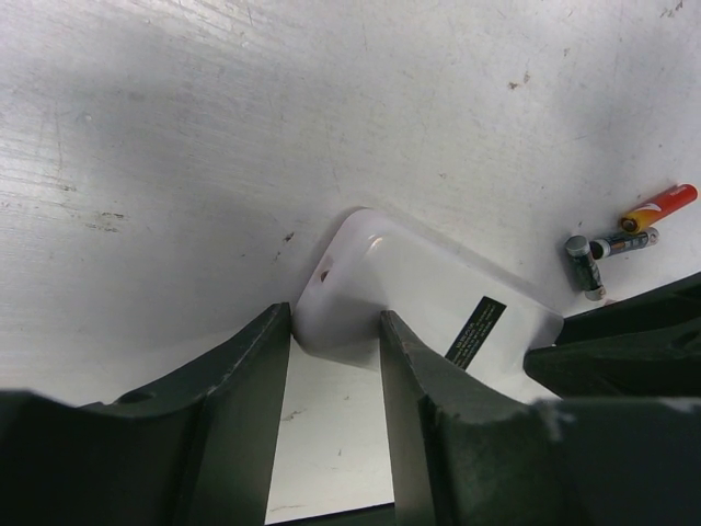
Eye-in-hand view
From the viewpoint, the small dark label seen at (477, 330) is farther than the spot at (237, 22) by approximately 65 millimetres.
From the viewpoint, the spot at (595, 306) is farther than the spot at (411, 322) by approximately 81 millimetres.
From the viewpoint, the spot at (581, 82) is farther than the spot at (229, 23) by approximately 57 millimetres.
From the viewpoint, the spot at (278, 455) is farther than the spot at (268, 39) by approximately 68 millimetres.
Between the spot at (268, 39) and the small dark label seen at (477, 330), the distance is 129 millimetres.
